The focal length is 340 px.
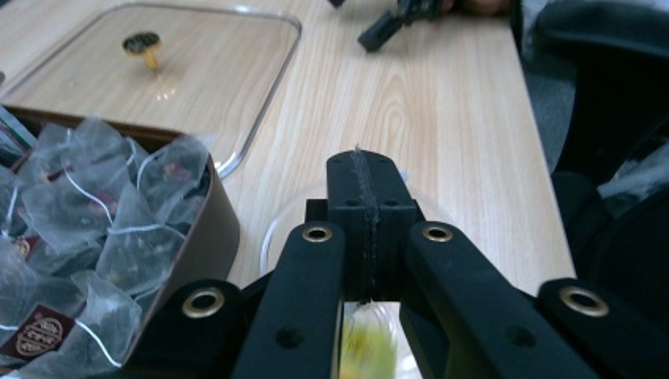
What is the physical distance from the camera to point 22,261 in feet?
0.482

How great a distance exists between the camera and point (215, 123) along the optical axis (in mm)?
291

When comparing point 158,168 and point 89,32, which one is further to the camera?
point 89,32

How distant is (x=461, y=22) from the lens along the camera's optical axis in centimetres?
38.1

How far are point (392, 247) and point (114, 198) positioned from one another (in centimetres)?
14.6

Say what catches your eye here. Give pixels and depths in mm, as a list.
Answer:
- yellowish tea bag (363, 348): 184 mm

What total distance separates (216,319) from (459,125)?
27.3 cm

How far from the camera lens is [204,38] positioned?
0.369m

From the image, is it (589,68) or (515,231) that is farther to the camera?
(589,68)

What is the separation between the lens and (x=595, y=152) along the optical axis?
0.383m

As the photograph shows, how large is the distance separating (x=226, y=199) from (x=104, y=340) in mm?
88

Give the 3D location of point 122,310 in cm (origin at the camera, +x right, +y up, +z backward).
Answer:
(-8.9, -5.0, -14.2)

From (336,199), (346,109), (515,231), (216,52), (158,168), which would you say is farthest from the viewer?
(216,52)

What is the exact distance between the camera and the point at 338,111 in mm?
300

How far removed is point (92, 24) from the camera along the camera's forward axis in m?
0.390

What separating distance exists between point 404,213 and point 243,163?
199 millimetres

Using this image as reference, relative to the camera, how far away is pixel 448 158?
0.266 meters

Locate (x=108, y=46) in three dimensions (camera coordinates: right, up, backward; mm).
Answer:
(-243, 154, -364)
